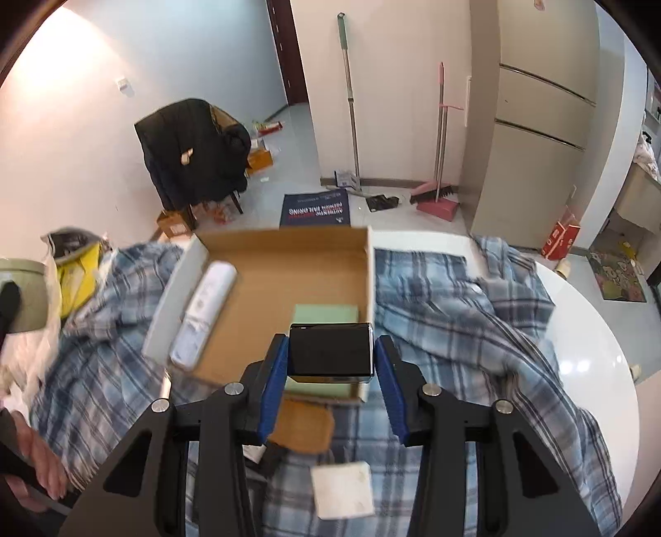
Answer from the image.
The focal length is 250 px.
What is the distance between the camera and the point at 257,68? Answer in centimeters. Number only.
249.4
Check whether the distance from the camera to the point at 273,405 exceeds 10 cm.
no
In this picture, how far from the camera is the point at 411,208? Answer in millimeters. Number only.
1468
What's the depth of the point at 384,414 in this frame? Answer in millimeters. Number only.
201
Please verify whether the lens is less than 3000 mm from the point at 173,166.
yes
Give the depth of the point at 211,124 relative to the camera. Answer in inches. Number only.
41.9
